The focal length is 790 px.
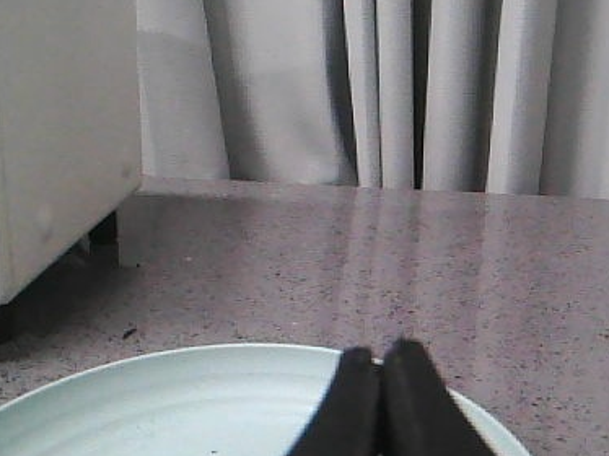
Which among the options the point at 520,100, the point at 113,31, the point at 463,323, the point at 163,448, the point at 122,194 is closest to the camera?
the point at 163,448

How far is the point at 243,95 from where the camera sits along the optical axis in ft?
2.371

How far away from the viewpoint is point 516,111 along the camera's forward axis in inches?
26.50

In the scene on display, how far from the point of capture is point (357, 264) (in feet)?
1.683

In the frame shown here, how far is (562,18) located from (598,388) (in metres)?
0.413

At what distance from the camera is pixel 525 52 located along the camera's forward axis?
0.659 metres

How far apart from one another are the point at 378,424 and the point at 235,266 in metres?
0.424

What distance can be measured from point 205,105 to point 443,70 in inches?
8.19

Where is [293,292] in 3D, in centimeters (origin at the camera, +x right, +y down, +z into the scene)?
(-0.6, 3.8, 47.3)

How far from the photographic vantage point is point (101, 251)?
1.747ft

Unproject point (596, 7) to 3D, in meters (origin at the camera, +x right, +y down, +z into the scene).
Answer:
(0.254, -0.192, 0.666)

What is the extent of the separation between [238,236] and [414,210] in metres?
0.145

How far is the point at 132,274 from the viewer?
0.494 meters

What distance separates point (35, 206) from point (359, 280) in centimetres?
18.9

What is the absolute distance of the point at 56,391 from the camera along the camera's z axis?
317 mm

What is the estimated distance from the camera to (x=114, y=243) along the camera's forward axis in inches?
21.46

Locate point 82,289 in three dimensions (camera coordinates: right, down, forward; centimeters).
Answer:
(-12.5, 3.4, 47.5)

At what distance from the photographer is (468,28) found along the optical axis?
671 mm

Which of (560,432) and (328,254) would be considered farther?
(328,254)

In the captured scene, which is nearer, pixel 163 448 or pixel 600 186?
pixel 163 448

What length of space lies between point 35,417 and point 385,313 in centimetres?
19.7

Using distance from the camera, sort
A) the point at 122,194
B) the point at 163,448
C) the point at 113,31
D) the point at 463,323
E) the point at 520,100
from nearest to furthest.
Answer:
the point at 163,448 < the point at 463,323 < the point at 113,31 < the point at 122,194 < the point at 520,100

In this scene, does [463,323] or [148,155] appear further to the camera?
[148,155]
